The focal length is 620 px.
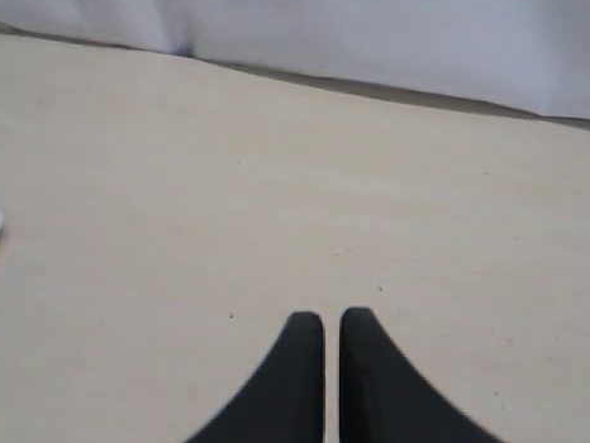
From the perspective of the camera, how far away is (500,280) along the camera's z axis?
1.433 feet

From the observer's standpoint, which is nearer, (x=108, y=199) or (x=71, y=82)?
(x=108, y=199)

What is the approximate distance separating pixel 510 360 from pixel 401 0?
38.0 centimetres

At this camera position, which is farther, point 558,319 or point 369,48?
point 369,48

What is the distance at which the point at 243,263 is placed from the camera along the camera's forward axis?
0.430 meters

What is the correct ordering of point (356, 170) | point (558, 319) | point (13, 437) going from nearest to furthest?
point (13, 437) → point (558, 319) → point (356, 170)

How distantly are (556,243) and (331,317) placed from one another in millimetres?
201

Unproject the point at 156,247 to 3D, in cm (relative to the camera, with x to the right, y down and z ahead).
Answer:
(-9.6, 1.8, 43.7)

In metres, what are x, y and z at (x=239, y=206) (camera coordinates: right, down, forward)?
(-0.043, -0.011, 0.487)

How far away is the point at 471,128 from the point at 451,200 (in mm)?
149

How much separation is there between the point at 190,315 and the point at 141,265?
0.197ft

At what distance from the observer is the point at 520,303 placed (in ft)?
1.371

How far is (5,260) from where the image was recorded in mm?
415

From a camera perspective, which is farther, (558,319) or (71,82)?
(71,82)

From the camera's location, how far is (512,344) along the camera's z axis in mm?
386

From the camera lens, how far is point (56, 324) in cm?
37.0

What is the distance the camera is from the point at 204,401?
13.12 inches

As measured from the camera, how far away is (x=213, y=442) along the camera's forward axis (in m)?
0.073

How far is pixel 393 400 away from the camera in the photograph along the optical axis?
0.082 m

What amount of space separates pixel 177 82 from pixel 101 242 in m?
0.284

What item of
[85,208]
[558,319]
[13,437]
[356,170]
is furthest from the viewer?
[356,170]

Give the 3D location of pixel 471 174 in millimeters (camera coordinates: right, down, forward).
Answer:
(158, -43, 555)

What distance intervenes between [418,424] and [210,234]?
386 millimetres
